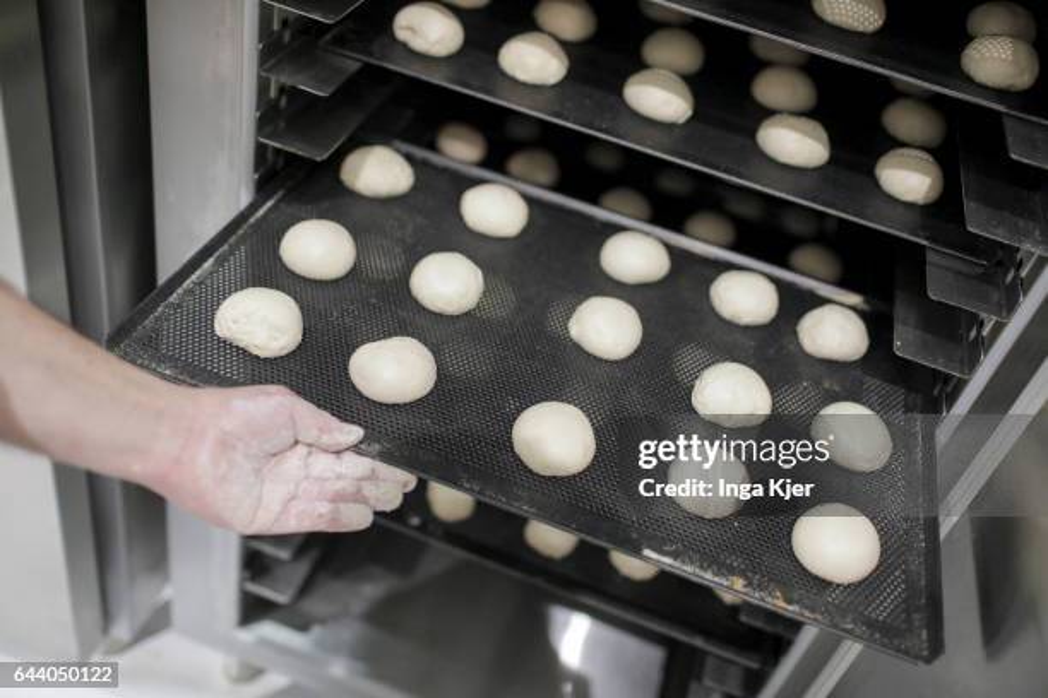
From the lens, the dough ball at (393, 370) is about 106.9 cm away.
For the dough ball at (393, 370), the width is 6.1 cm.
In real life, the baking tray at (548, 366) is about 57.8 cm long.
